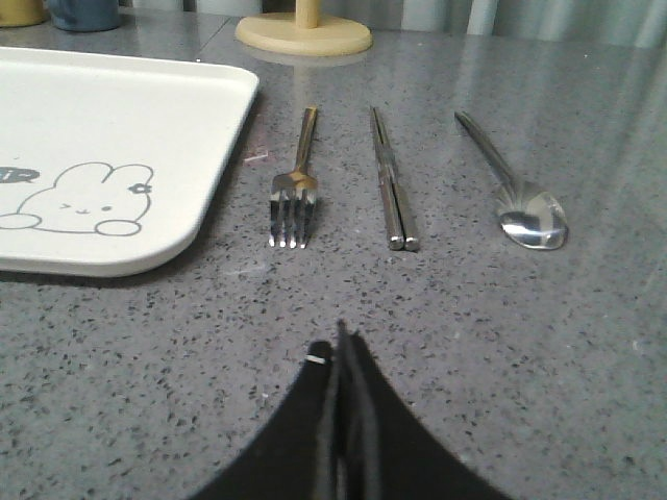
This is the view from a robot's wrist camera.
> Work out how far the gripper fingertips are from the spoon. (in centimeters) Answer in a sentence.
The spoon sits 21.7 centimetres from the gripper's fingertips.
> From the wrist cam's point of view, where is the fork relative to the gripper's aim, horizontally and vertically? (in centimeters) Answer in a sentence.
Getting the TCP in line with the fork takes 2.2 centimetres left and 0.4 centimetres up.
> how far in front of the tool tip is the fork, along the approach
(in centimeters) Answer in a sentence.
The remaining forward travel before the fingers are even with the fork is 15.0 centimetres.
